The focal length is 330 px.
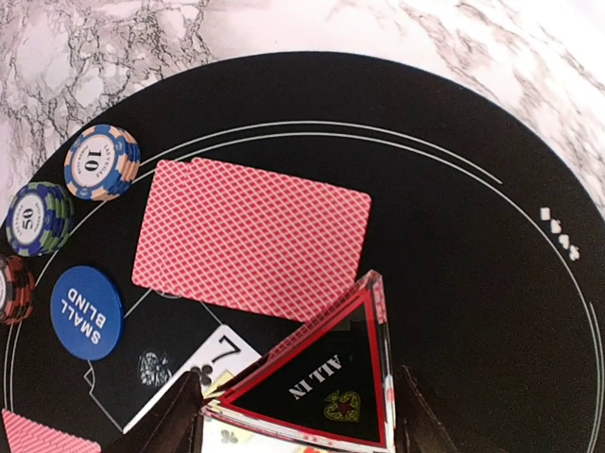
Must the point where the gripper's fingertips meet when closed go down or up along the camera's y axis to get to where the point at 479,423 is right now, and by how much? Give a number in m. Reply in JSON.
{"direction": "down", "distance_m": 0.053}

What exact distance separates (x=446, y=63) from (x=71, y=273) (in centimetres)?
24.1

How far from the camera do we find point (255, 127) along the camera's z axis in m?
0.155

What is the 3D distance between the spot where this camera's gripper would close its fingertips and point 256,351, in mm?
49

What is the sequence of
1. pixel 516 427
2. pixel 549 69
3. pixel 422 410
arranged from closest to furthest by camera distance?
1. pixel 422 410
2. pixel 516 427
3. pixel 549 69

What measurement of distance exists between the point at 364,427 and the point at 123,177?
148mm

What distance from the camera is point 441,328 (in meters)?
0.139

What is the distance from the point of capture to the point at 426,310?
14.0cm

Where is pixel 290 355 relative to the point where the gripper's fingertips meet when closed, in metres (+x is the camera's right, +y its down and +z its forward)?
(-0.002, -0.012, -0.001)

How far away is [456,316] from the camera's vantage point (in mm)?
139

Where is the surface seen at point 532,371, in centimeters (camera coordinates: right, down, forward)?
(13.1, 8.1, 13.3)

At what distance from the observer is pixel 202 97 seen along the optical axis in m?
0.159

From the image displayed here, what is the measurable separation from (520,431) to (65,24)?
1.367 feet

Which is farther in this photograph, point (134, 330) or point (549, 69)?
point (549, 69)

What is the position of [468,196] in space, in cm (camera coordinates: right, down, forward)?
(8.8, -1.4, 14.9)

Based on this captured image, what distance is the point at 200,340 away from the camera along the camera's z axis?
14.0cm

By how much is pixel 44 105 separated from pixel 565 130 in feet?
1.147

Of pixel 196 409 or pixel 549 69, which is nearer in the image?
pixel 196 409

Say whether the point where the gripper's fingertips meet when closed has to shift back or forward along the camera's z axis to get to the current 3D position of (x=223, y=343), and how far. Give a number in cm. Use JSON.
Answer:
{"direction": "forward", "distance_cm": 4.5}

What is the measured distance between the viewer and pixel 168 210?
14.9 cm

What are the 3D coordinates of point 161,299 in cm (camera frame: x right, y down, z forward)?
(-6.3, 3.6, 14.3)

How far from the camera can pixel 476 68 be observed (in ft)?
0.538

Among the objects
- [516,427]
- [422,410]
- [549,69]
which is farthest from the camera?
[549,69]

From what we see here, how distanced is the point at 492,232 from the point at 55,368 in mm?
248

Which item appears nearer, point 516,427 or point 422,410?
point 422,410

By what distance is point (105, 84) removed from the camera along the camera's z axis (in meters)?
0.166

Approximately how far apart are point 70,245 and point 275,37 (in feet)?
0.539
